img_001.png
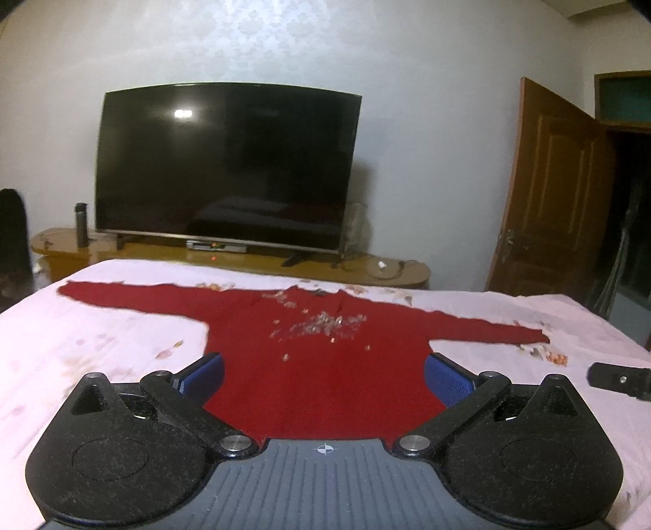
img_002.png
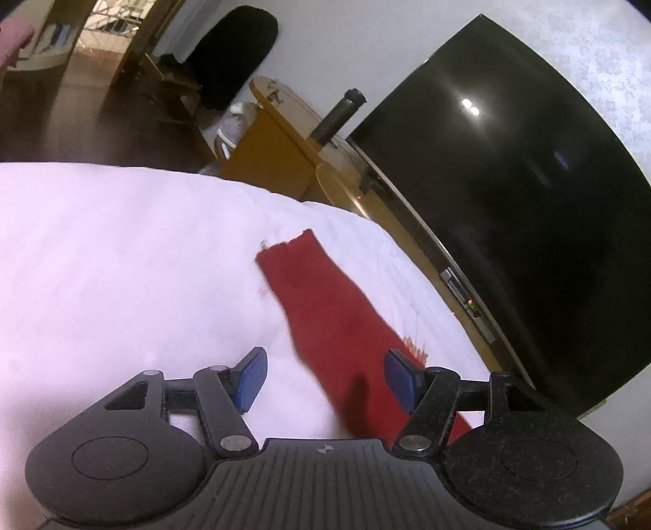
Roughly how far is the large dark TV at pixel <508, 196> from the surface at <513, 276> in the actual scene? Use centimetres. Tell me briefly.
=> About 22.6 centimeters apart.
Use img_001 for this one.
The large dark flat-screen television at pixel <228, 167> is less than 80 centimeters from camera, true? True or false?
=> False.
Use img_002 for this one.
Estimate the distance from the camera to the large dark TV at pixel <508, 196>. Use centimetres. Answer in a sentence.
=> The large dark TV at pixel <508, 196> sits about 73.1 centimeters away.
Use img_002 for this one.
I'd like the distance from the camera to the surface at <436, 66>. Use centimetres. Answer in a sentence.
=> The camera is 74.8 centimeters from the surface at <436, 66>.
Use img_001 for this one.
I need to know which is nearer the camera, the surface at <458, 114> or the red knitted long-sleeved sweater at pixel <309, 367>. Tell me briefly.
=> The red knitted long-sleeved sweater at pixel <309, 367>, it seems.
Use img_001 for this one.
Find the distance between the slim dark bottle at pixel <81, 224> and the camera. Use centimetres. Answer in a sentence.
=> The camera is 106.9 centimeters from the slim dark bottle at pixel <81, 224>.
